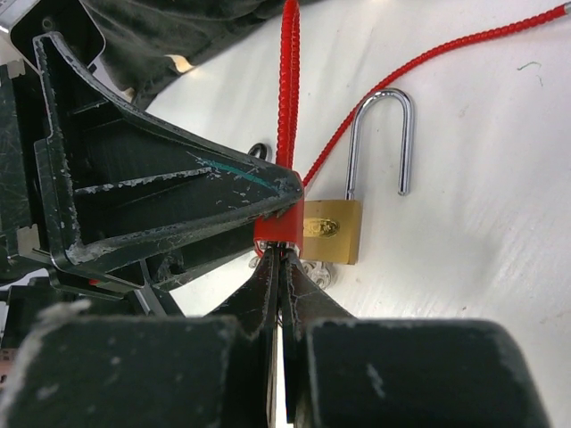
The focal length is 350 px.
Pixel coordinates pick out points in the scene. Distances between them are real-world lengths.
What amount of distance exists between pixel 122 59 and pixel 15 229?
0.465 meters

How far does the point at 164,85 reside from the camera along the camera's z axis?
0.544m

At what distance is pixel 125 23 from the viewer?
392mm

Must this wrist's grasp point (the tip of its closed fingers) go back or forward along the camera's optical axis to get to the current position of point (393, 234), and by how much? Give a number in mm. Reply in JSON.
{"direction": "forward", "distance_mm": 78}

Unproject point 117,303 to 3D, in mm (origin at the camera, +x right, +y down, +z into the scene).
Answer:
(-224, 118, 461)

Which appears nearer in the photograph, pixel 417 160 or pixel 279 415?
pixel 279 415

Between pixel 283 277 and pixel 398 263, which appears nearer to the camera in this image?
pixel 283 277

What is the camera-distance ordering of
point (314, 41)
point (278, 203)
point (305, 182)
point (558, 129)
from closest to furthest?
point (278, 203)
point (558, 129)
point (305, 182)
point (314, 41)

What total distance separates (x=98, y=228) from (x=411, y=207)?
178mm

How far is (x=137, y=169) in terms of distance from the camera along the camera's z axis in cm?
13.3

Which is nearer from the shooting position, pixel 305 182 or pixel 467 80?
pixel 467 80

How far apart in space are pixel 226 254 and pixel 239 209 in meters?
0.045

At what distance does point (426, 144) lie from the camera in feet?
0.728

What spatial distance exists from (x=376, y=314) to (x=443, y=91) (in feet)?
0.490

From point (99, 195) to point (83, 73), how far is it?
0.052 meters

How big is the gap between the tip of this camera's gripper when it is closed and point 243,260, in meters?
0.190

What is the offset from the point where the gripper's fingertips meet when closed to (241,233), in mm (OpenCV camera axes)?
(-19, -8, 17)

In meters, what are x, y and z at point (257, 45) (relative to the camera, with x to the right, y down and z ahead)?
(-0.031, -0.190, 0.387)

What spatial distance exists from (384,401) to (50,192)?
12.2cm

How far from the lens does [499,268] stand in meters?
0.181

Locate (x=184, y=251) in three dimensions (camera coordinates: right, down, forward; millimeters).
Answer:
(-48, 17, 164)

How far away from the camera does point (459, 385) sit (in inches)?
1.21

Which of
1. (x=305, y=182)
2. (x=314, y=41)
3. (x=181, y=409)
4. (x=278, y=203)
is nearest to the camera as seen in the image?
(x=181, y=409)

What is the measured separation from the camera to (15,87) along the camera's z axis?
5.26 inches

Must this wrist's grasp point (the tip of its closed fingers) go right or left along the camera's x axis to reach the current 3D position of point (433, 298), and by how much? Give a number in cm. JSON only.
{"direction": "right", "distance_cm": 8.8}

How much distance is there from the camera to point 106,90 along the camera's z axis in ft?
0.434

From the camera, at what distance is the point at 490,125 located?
19.6 centimetres
